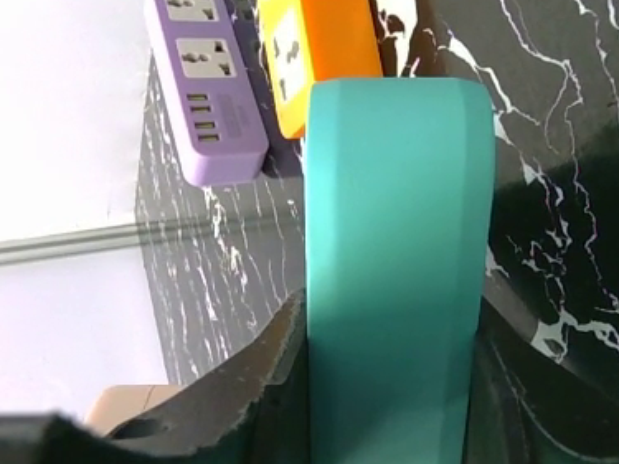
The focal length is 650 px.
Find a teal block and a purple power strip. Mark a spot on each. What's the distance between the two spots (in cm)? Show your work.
Teal block: at (401, 147), depth: about 10.3 cm
Purple power strip: at (215, 118), depth: about 39.8 cm
Gap in the image plane: about 12.5 cm
Depth gap = 39.8 - 10.3 = 29.5 cm
Distance = sqrt(gap in the image plane^2 + depth gap^2) = sqrt(12.5^2 + 29.5^2) = 32.0 cm
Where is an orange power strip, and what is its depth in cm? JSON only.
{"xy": [314, 7], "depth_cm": 25.7}
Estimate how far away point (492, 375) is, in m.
0.10
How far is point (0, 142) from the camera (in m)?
0.79
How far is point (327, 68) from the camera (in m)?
0.26
